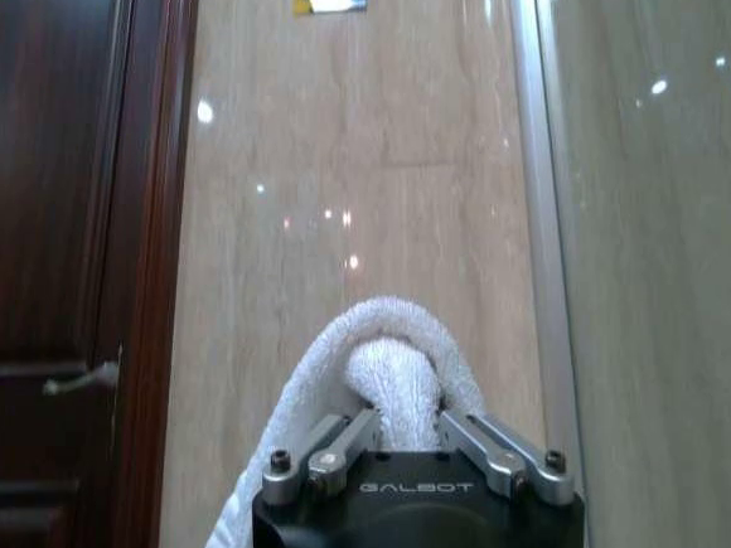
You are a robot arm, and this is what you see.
Measure how much further back the surface at (333, 37) is relative to the surface at (231, 465).
110 millimeters.
is the surface at (193, 217) further away than 1000 millimeters from cam
No.
Compute the depth of the surface at (325, 445) in camera coordinates.
147 millimeters.
The surface at (245, 24) is less than 280 millimeters from camera, true?
No.
what depth is the surface at (185, 389) at
565 millimeters.
Please report the distance between the lens and the surface at (373, 331).
197 millimeters.
